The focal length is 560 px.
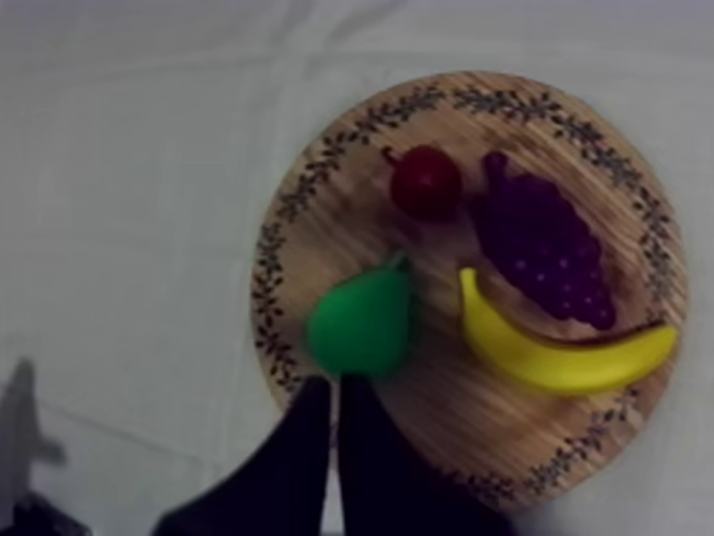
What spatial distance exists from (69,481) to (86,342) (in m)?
0.141

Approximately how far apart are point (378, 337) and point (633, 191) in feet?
0.634

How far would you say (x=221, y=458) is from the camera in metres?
0.407

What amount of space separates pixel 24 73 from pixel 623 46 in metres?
0.591

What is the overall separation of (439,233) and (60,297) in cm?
34.8

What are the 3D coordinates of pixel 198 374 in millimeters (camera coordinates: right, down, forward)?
(-124, 83, 418)

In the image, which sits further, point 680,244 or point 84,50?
point 84,50

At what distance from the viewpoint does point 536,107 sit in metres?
0.355

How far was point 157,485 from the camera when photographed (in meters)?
0.422

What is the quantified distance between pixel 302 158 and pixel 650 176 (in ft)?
0.807

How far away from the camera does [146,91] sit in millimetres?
455

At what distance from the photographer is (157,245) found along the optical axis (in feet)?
1.436

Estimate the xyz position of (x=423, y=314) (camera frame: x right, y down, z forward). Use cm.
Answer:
(4.5, 3.1, 37.3)

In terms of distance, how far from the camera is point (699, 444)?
314mm

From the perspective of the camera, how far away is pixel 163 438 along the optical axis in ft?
1.390

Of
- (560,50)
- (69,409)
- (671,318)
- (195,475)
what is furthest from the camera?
(69,409)

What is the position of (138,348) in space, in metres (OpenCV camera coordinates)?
(-0.182, 0.067, 0.437)

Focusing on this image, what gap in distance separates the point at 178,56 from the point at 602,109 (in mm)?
352

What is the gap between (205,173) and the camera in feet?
1.410

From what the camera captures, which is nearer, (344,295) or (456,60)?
(344,295)

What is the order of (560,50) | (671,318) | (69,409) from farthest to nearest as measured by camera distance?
(69,409) > (560,50) > (671,318)

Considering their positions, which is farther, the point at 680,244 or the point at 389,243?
the point at 389,243

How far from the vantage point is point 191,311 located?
425 millimetres
